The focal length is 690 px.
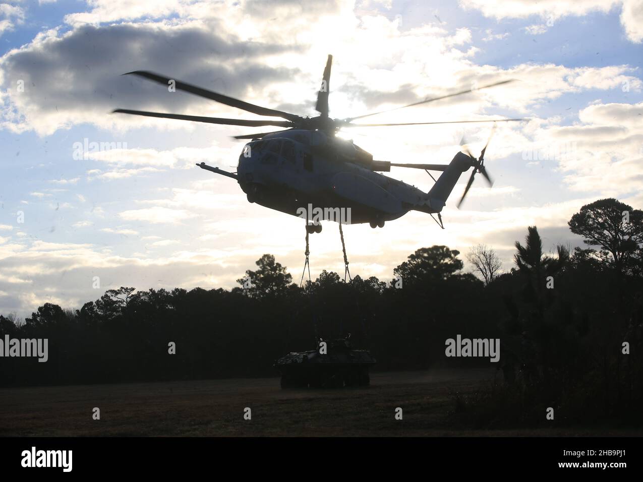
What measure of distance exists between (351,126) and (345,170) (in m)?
1.63

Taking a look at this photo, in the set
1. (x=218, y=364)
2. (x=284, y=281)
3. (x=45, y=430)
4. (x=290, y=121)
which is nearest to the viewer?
(x=45, y=430)

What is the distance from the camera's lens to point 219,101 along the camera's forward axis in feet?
58.7

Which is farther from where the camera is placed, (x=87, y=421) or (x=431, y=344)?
(x=431, y=344)

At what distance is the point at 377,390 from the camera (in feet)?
98.5

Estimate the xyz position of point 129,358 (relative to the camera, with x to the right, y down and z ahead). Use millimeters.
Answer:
(-15881, 9756, 57178)

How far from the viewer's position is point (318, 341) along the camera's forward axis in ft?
104

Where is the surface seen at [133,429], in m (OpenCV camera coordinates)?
(-4.78, 4.79, 17.52)

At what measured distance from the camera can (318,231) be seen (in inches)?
929

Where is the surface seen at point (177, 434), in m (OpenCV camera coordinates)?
(-3.47, 4.67, 16.65)

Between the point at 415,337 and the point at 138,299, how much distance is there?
87.4 ft

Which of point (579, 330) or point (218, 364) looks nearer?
point (579, 330)

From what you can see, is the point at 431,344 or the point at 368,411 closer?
the point at 368,411

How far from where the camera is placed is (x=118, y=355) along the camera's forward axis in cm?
5740

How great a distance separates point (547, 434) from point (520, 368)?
4672 millimetres

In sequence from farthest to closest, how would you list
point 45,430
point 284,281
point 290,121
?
point 284,281 → point 290,121 → point 45,430

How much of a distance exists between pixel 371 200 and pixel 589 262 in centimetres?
4181

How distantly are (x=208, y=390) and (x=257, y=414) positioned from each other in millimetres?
16166

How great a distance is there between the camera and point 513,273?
6694 centimetres

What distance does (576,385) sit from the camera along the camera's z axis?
17.9 meters

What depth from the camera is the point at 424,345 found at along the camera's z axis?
2296 inches

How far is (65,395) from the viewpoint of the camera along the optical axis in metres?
37.5
